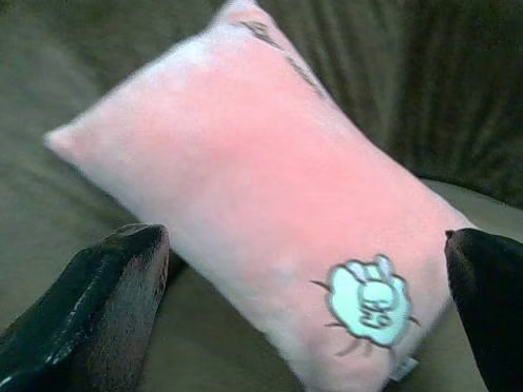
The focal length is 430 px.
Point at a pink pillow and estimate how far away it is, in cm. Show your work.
Pixel: (224, 144)
Opposite edges: (145, 67), (416, 345)
Size in pixels = sqrt((416 - 145)**2 + (345 - 67)**2) = 388 px
Real size ~ 36.4 cm
Depth = focal length * real size / size in pixels = 430 * 36.4 / 388 = 40.3 cm
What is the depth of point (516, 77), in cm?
52.0
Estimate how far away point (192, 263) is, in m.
0.411
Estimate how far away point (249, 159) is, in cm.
38.8
